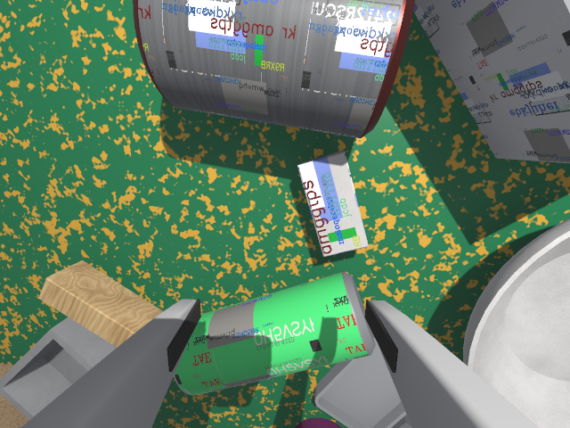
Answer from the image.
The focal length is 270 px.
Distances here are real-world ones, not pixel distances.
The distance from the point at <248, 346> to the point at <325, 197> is 104mm.
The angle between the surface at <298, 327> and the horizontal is 32°.
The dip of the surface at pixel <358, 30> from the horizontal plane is 2°.
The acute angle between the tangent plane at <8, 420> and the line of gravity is 0°.
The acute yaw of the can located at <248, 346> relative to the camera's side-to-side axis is 22°.
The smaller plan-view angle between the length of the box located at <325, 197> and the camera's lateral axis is 73°.
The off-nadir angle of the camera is 16°.
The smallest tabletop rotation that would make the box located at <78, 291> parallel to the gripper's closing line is 32°.
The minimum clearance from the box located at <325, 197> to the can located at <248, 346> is 15mm.
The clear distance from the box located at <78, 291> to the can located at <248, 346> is 17mm.
